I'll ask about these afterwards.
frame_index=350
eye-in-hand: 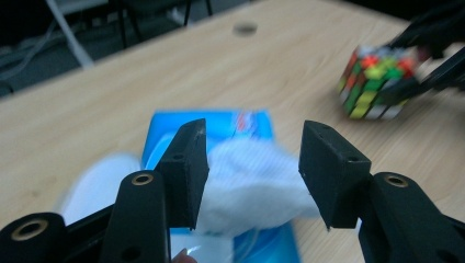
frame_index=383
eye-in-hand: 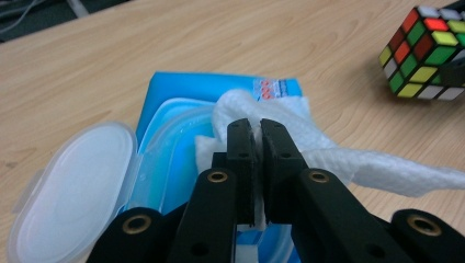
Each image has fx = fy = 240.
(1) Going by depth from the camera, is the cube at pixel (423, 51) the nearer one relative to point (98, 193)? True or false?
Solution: false
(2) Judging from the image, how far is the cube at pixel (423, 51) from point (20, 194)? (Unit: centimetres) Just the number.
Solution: 34.6
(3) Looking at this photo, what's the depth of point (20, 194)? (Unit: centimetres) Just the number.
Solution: 19.3
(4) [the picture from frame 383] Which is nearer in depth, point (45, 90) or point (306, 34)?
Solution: point (45, 90)
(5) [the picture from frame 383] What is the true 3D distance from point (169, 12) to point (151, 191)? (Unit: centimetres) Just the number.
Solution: 31.3
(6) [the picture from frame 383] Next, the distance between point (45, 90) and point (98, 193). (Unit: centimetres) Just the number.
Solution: 20.7
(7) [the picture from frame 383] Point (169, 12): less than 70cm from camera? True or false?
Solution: true
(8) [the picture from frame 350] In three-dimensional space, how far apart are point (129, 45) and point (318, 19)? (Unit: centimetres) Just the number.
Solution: 129.7
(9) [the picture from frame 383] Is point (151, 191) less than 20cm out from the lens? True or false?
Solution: true
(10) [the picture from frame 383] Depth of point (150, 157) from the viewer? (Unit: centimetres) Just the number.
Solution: 13.3
